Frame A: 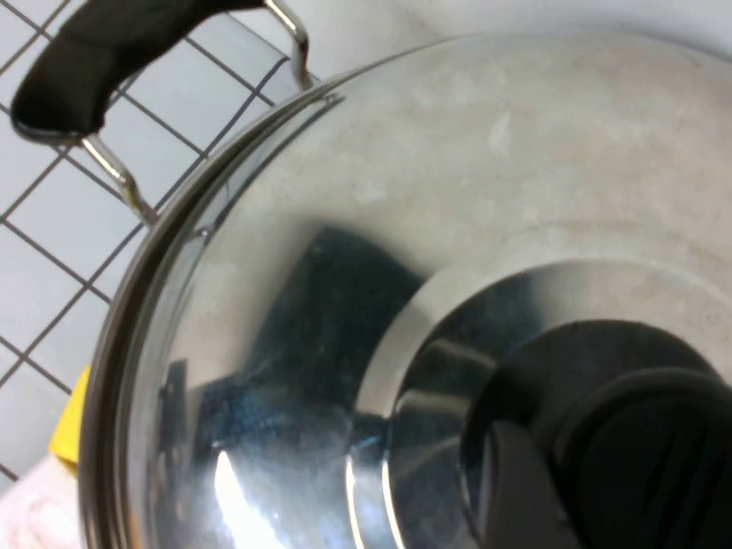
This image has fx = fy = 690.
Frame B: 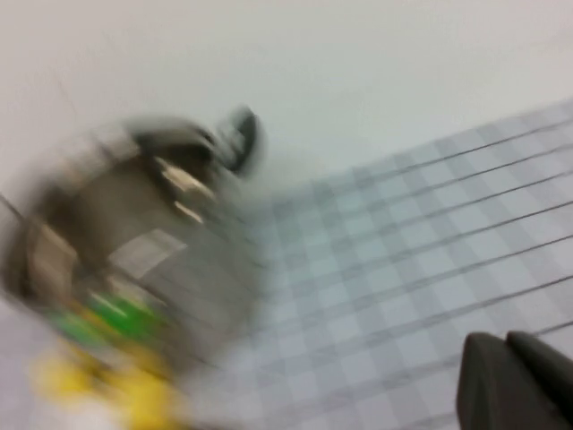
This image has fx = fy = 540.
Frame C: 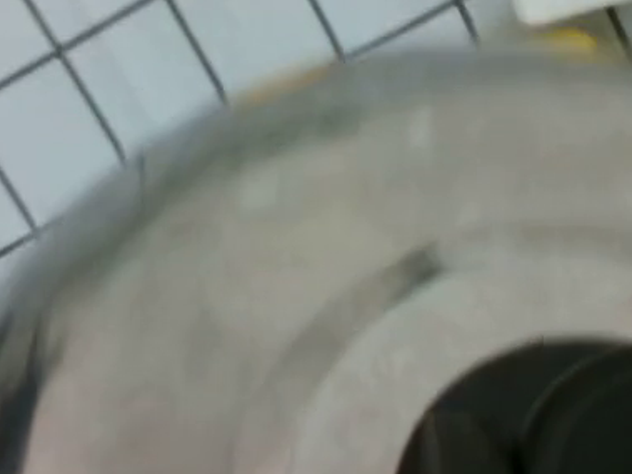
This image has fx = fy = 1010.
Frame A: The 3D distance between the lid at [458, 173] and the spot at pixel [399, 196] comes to 14 mm.
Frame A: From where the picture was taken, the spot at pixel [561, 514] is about 86 mm away.
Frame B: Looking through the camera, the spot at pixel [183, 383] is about 459 mm away.
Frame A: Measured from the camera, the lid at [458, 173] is 150 mm away.
